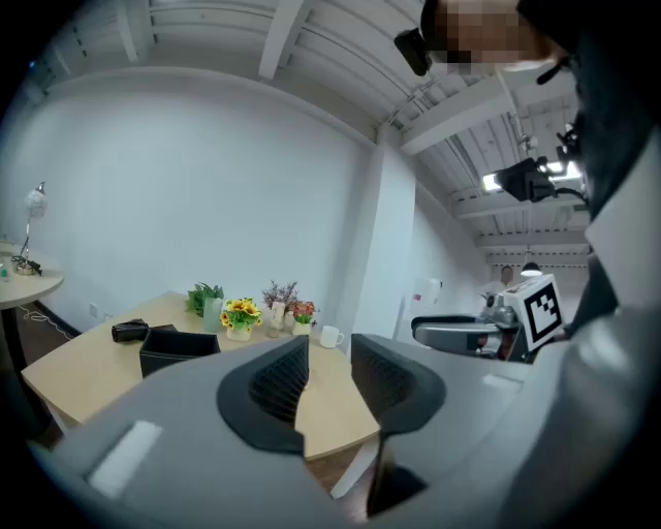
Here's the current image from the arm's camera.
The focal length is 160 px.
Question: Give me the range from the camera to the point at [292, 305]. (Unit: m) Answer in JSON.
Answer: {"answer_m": 0.79}

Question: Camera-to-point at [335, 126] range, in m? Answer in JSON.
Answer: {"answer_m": 1.31}

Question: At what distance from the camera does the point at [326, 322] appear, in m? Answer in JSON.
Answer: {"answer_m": 1.34}

